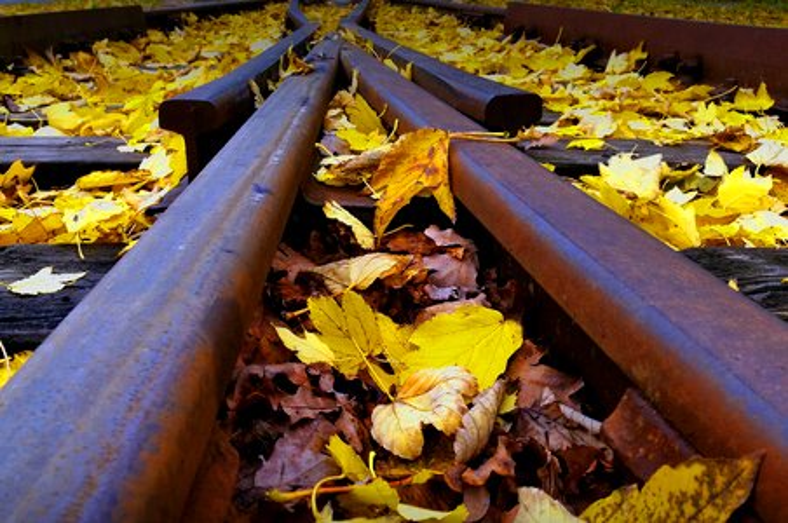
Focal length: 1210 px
what depth is the decaying brown leaf at (478, 422) at
I need it in m. No need to be exact.

0.85 m.

Determine the distance from the decaying brown leaf at (478, 422) to the yellow maple leaf at (342, 337). I need it in m. No need to be exact.

0.15 m.

Compute the depth of the yellow maple leaf at (342, 337) in camera coordinates. I need it in m. No need to be exact.

0.96 m.

